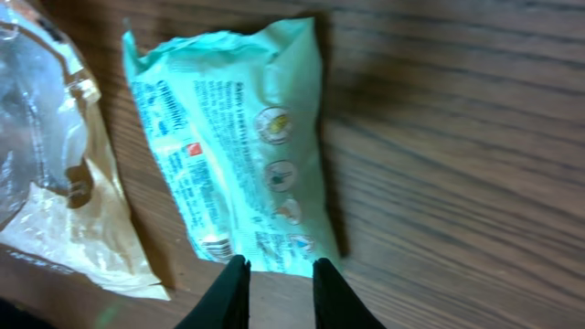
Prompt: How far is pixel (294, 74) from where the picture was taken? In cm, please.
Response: It's about 8.9cm away.

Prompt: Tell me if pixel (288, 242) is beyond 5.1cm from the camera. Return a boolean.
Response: True

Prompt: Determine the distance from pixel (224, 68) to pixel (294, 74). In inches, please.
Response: I'd say 0.8in.

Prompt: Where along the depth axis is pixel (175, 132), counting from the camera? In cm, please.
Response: I'd estimate 11.1cm.

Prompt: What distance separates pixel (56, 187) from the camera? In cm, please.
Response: Maybe 16.3cm.

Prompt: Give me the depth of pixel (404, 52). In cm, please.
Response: Approximately 10.1cm.

